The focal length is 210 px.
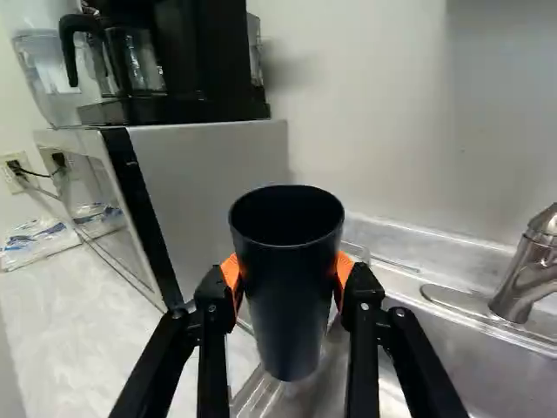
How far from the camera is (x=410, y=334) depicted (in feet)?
0.348

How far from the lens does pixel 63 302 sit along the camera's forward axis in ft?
1.351

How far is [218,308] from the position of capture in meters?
0.121

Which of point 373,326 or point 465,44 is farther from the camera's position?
point 465,44

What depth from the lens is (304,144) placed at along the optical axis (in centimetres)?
56.1

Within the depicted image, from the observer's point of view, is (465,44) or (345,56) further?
(345,56)

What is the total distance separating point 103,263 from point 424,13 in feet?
2.829

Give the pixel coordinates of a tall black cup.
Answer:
[288,305]

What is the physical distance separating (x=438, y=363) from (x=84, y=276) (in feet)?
2.201

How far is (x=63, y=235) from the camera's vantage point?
579 millimetres

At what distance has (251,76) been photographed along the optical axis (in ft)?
1.395

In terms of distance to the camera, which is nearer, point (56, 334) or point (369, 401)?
point (369, 401)

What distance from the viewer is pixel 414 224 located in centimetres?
48.1

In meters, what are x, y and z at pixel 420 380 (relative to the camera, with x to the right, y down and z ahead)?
(0.058, 0.070, 0.088)

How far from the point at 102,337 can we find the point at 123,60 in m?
0.484

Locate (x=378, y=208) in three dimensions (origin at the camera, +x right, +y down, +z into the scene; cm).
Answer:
(22.7, -2.5, 51.6)

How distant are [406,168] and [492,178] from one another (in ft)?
0.478

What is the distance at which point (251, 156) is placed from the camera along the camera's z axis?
1.381 feet
